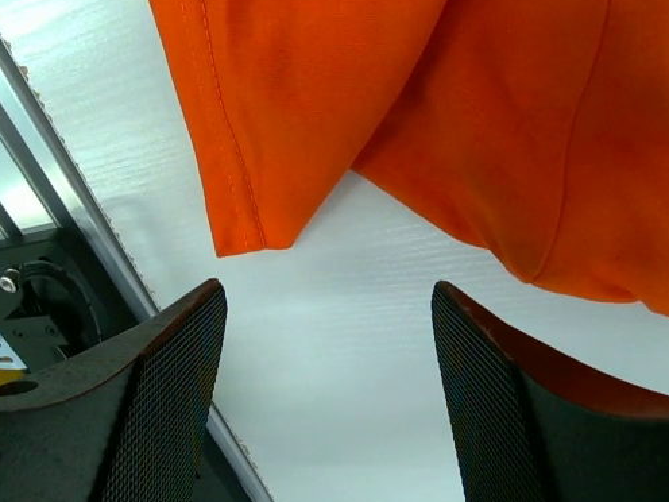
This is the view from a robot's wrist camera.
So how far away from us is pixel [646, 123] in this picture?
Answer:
It's 133 millimetres away.
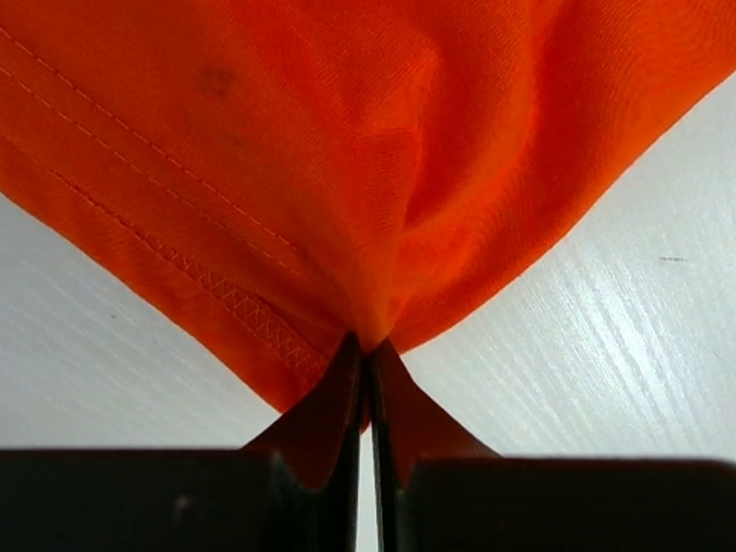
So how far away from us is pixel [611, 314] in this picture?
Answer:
It's 156 millimetres away.
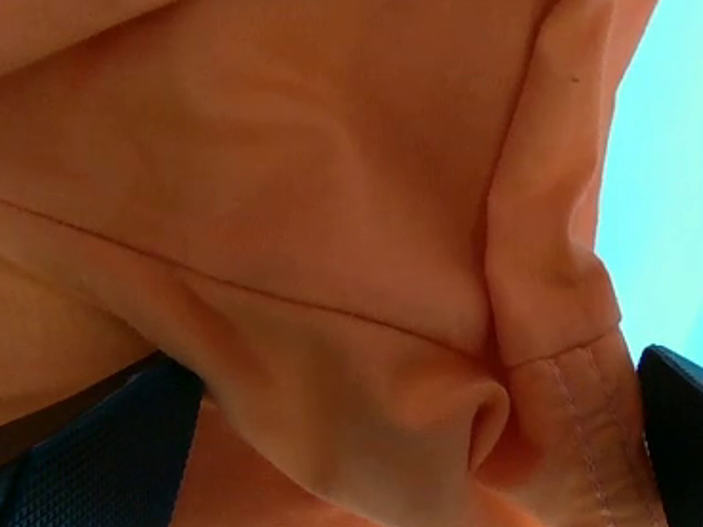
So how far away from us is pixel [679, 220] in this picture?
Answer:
It's 189 millimetres away.
